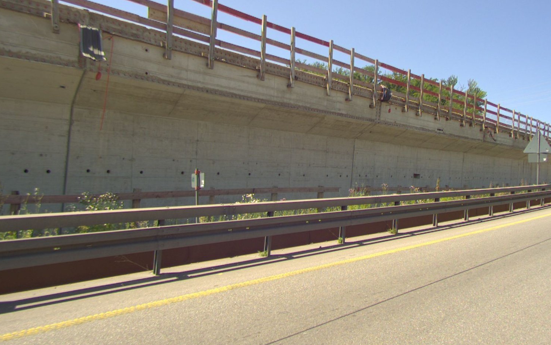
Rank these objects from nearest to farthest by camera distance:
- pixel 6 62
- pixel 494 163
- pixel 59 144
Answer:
pixel 6 62 → pixel 59 144 → pixel 494 163

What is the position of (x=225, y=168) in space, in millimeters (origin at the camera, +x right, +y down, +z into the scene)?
(-1489, -119, 11028)

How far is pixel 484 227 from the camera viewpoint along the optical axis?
31.9 feet

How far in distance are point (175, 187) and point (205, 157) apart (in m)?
1.19

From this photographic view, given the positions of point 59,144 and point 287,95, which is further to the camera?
point 287,95

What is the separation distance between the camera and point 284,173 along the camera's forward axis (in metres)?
12.4

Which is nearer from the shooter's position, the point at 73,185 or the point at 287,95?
the point at 73,185

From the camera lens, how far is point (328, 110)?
480 inches

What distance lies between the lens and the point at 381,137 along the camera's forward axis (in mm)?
15393

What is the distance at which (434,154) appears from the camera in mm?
18722

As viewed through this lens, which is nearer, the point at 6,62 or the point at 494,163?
the point at 6,62

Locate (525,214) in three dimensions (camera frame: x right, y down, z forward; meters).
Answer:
(8.76, 1.43, 12.61)

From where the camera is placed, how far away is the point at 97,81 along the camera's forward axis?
8.05 meters

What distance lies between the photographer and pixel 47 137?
821 centimetres

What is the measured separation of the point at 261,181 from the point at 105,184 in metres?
4.61

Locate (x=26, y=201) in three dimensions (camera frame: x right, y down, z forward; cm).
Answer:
(-441, 51, 670)

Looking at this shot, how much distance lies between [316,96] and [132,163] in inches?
231

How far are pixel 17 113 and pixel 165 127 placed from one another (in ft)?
10.3

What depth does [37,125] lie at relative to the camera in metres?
8.08

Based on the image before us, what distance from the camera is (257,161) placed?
11.7 meters

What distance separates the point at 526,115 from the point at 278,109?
833 inches

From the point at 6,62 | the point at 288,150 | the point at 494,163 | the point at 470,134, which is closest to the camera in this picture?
the point at 6,62

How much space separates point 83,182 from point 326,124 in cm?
778
